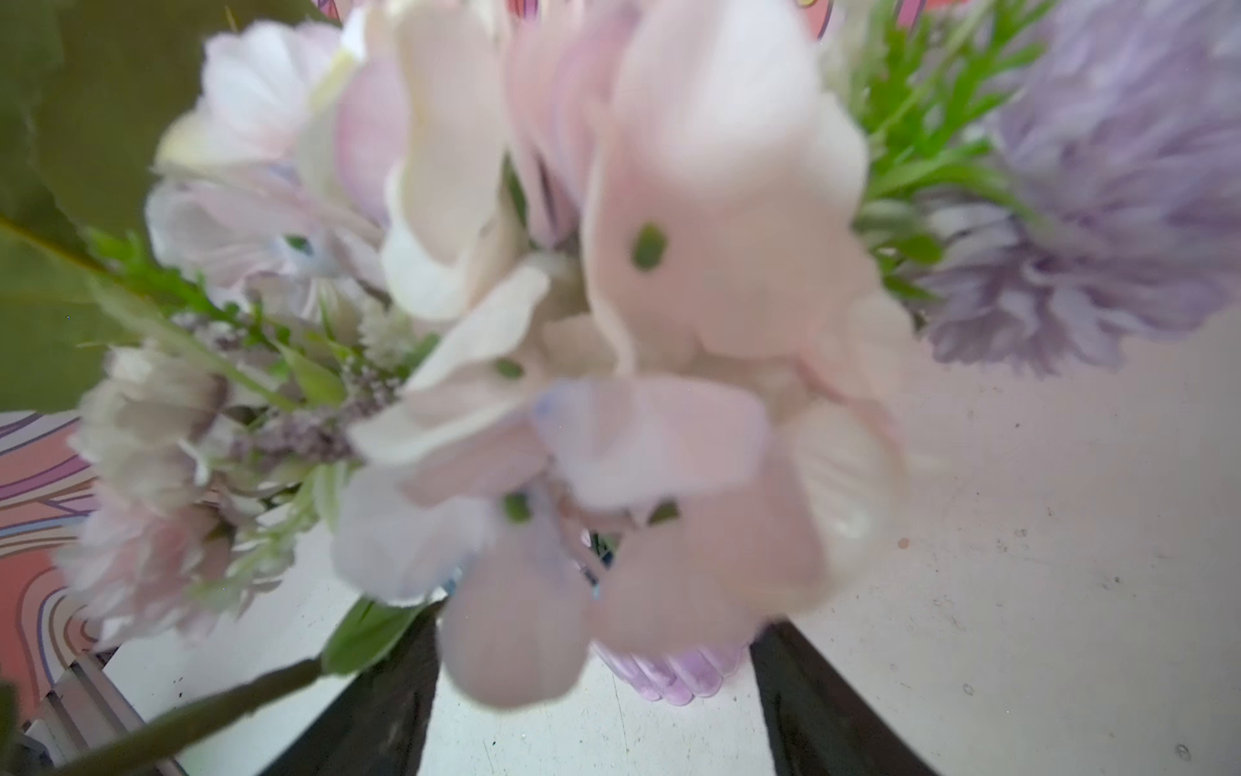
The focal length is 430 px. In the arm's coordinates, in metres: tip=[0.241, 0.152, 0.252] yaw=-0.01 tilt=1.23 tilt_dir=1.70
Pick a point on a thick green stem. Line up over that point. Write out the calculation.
Thick green stem: at (201, 712)
Spot straight below the gripper: (736, 742)
Offset right in the image ~ -0.046 m
Offset up in the image ~ -0.015 m (as if seen from straight overhead; perspective puts the point's pixel above the landing spot)
Image right, in the arm's axes = (cos(yaw), sin(yaw)) = (cos(-0.01), sin(-0.01)) = (1.000, -0.010)
Image up, in the arm's axes = (-sin(yaw), cos(yaw)) = (0.010, 1.000)
Move = offset right * image right + offset up * image up = -0.046 * (1.000, -0.010) + (-0.015) * (0.010, 1.000) = (-0.046, -0.015) m
New position = tip + move = (0.241, 0.152) + (-0.046, -0.015) = (0.195, 0.137) m
Length of the move = sqrt((-0.046)**2 + (-0.015)**2) = 0.048 m
Lined up before the move (within 0.02 m)? 0.048 >= 0.02, so no
